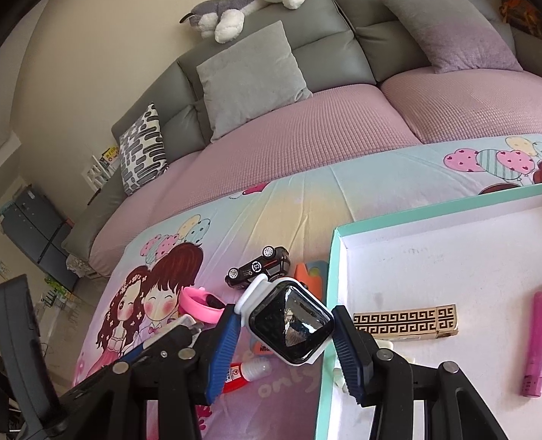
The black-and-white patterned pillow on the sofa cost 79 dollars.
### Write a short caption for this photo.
A black gripper reaches over small toys on a cartoon-print surface in front of a grey and pink sofa.

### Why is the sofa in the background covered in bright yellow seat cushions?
The sofa's seat cushions are pink, not yellow.

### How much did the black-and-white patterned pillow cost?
The black-and-white patterned pillow cost 79 dollars.

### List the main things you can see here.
Sofa, pillows, plush toy, cartoon-print mat, toy car, teal-rimmed tray, small toys, black gripper

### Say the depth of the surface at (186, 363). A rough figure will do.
I'd estimate 6 cm.

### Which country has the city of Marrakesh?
Marrakesh is in Morocco.

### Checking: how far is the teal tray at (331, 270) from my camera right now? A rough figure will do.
The teal tray at (331, 270) sits about 18 cm away.

